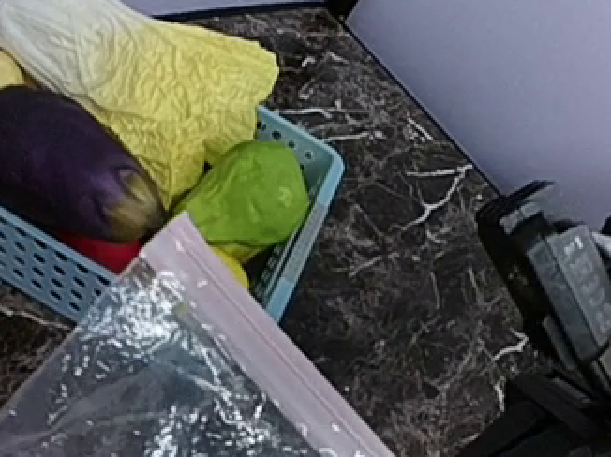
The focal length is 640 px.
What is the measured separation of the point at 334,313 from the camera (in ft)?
1.705

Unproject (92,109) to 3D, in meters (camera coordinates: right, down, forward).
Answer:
(-0.131, -0.073, 0.376)

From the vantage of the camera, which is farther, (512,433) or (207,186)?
(207,186)

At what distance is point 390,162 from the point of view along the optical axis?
681 millimetres

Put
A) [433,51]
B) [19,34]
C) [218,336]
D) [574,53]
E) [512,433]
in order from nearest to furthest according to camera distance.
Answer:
[218,336] → [512,433] → [19,34] → [574,53] → [433,51]

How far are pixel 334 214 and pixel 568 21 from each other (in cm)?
37.3

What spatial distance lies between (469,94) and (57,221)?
2.006 feet

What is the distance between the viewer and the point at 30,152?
0.325 meters

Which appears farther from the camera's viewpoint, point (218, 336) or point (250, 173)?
point (250, 173)

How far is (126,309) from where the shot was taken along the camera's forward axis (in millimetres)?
171

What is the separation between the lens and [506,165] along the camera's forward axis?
0.801m

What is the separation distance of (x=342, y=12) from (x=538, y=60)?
30.0cm

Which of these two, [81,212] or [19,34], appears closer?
[81,212]

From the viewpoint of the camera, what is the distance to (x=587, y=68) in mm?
684

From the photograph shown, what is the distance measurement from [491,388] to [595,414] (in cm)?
36.4

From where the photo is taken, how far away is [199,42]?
1.252 feet

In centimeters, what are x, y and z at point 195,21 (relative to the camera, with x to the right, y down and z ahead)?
(-12.6, -23.0, 69.0)

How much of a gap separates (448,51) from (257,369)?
72.9 centimetres

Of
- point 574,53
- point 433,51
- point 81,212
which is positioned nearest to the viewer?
point 81,212

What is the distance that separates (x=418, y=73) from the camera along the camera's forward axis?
33.72 inches

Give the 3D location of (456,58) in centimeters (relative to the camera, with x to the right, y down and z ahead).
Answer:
(19.3, -22.4, 80.8)

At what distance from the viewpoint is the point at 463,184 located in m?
0.718

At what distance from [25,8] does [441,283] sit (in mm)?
429
